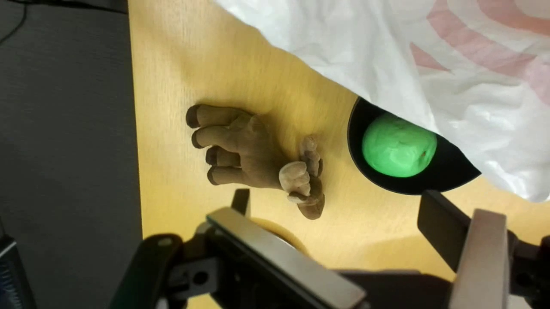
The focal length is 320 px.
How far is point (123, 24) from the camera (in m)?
1.413
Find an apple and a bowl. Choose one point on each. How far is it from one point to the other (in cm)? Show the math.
Apple: at (399, 145), depth ≈ 33.3 cm
Bowl: at (451, 171), depth ≈ 39.2 cm
Gap across the image ≈ 9.3 cm
Depth gap = 39.2 - 33.3 = 5.9 cm
Straight-line distance = √(gap across the image² + depth gap²) = √(9.3² + 5.9²) = 11.0 cm
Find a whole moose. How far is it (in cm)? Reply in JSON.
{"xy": [254, 149], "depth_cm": 40.8}
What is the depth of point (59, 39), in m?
1.498
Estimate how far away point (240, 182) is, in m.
0.452
